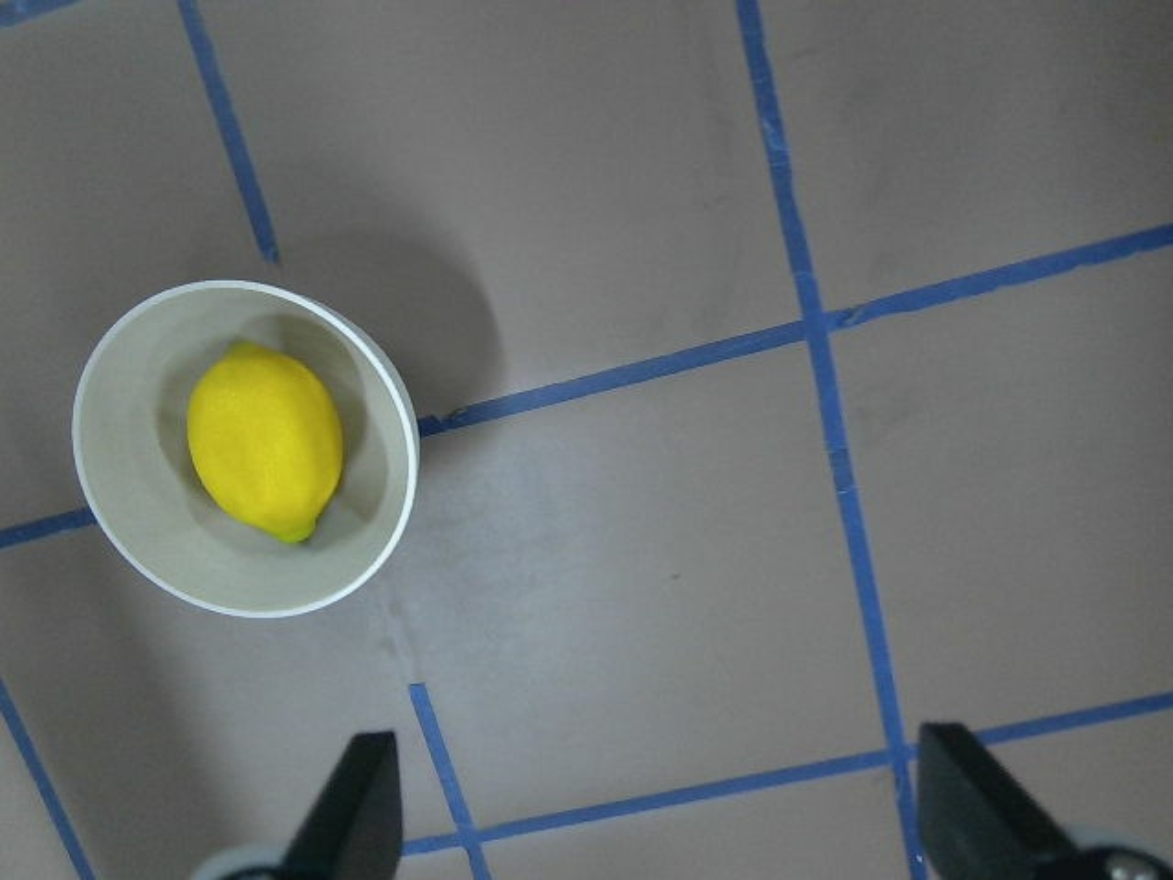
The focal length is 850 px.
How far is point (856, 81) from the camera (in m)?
0.376
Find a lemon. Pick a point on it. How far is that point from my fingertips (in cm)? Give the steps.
Where the fingertips would meet: pixel (652, 747), depth ~ 16.0 cm
Lemon: pixel (263, 417), depth ~ 37.4 cm
Ahead = object depth - fingertip depth = 37.4 - 16.0 = 21.4 cm
Right of the fingertips ~ -15.5 cm
Down from the fingertips ~ -6.8 cm
Total distance = sqrt(ahead**2 + right**2 + down**2) = sqrt(21.4**2 + (-15.5)**2 + (-6.8)**2) = 27.3 cm
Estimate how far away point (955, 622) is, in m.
0.439
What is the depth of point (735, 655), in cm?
45.1
